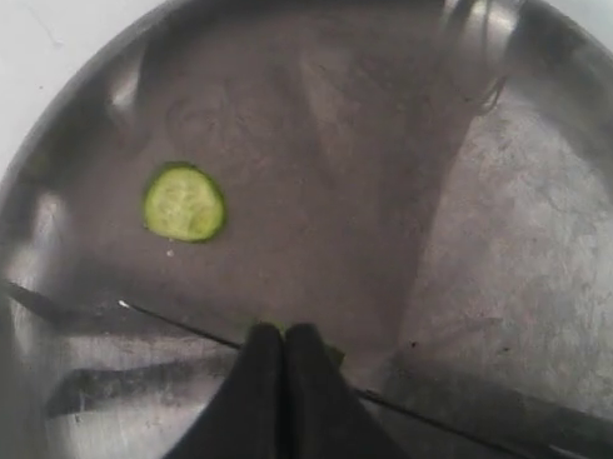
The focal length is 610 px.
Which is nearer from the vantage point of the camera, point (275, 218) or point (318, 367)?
point (318, 367)

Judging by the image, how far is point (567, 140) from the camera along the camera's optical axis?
24.2cm

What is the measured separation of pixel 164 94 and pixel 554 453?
183mm

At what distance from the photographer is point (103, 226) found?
19.3cm

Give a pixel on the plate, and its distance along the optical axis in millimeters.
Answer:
(477,184), 232 millimeters

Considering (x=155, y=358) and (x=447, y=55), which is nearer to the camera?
(x=155, y=358)

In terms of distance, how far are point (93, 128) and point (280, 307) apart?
0.277 feet

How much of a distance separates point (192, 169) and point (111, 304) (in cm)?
5.0

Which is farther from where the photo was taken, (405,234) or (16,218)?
(405,234)

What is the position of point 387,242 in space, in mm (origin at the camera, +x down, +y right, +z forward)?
(4, 29, 221)

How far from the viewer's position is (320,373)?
0.096m

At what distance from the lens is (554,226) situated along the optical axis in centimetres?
23.7

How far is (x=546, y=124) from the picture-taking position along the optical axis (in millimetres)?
240

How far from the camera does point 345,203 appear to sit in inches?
8.59

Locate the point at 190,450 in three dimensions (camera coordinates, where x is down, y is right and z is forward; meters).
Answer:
(0.027, -0.014, 0.076)

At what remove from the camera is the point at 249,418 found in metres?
0.084

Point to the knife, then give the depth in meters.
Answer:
(439,423), 0.216 meters

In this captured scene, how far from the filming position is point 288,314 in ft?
0.682

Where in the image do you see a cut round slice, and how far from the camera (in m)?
(185,201), 0.194 m

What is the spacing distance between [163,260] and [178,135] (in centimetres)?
4.2
